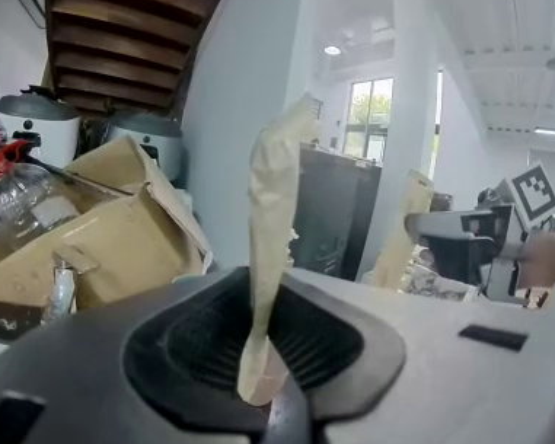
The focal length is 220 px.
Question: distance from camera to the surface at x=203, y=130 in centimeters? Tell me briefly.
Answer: Depth: 154.6 centimetres.

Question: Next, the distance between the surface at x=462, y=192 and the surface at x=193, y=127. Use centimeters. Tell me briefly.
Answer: Roughly 553.2 centimetres.

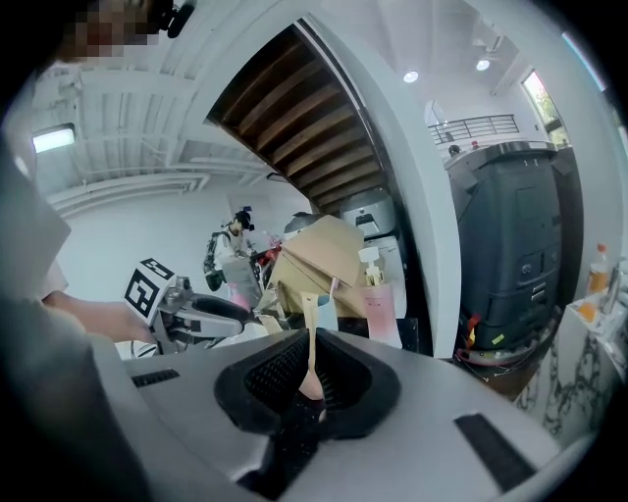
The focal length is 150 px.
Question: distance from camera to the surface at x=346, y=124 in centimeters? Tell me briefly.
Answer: Depth: 134.1 centimetres.

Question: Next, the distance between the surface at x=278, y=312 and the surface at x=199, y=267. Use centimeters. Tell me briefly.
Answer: Roughly 222.6 centimetres.

